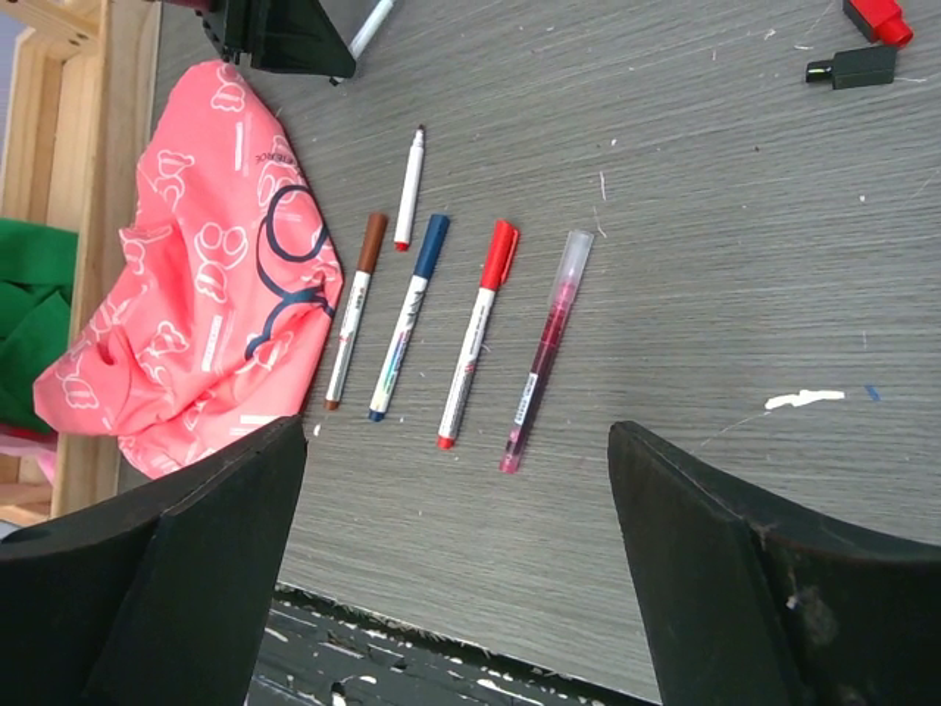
To line the red cap seen at (505, 241) up horizontally with the black cap seen at (860, 66) in the image, which way should it slide, right or left? right
Suppose the image is rotated 180 degrees. Which of the red cap seen at (505, 241) or the black cap seen at (860, 66) would end up nearer the top edge? the red cap
If the black cap seen at (860, 66) got shoved toward the red cap seen at (505, 241), would it move to the right from the camera's view? no
